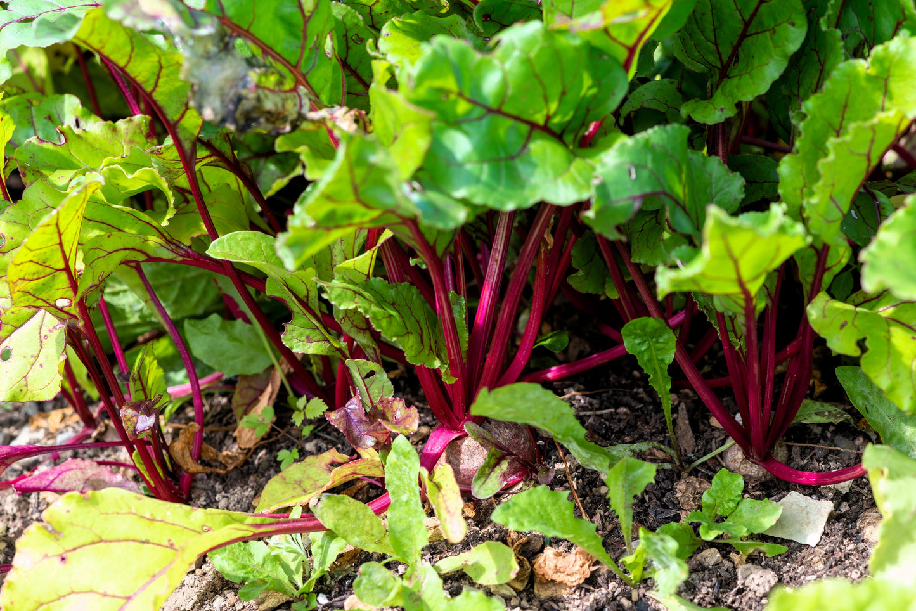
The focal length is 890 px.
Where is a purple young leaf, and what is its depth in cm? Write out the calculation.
Position in the image: (75, 478)
Edge pixels: (12, 485), (135, 482)
Size in the image = √((135 - 12)² + (485 - 482)²) = 123 px
Actual size ≈ 8.2 cm
Depth = focal length × actual size / size in the image = 890 × 8.2 / 123 = 59.3 cm
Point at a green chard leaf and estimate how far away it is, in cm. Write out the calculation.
Position in the image: (512, 115)
Edge pixels: (433, 138), (625, 80)
Size in the image = √((625 - 433)² + (138 - 80)²) = 201 px
Actual size ≈ 9.5 cm
Depth = focal length × actual size / size in the image = 890 × 9.5 / 201 = 42.1 cm
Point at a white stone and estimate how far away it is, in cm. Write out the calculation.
Position in the image: (800, 520)
Edge pixels: (764, 533), (833, 506)
Size in the image = √((833 - 764)² + (533 - 506)²) = 74 px
Actual size ≈ 4.3 cm
Depth = focal length × actual size / size in the image = 890 × 4.3 / 74 = 51.7 cm
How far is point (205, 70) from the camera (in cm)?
44.4
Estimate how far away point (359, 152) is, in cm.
39.5
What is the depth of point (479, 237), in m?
0.605
